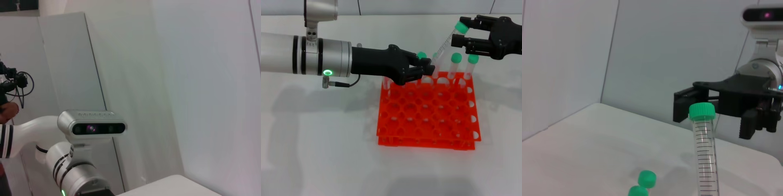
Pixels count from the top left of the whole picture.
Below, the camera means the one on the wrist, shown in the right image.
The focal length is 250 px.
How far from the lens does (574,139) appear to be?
0.555 metres

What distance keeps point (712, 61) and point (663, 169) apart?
0.378m

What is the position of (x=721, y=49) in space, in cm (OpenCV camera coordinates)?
(21.2, -14.6, 73.2)

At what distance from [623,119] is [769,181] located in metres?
0.407

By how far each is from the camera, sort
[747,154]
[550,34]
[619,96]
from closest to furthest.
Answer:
[550,34], [747,154], [619,96]

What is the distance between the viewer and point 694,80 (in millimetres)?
767

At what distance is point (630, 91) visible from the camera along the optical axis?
81.9 cm

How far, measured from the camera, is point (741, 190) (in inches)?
20.49

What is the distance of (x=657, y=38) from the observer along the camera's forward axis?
764 mm

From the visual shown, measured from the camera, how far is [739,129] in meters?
0.782

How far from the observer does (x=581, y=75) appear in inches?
26.03

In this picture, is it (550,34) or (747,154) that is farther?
(747,154)

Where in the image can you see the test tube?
[704,151]

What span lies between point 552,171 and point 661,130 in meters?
0.355

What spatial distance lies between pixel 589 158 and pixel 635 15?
1.526ft

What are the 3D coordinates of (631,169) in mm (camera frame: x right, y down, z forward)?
(-36, 141, 496)

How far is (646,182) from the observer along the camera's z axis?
27.8 centimetres
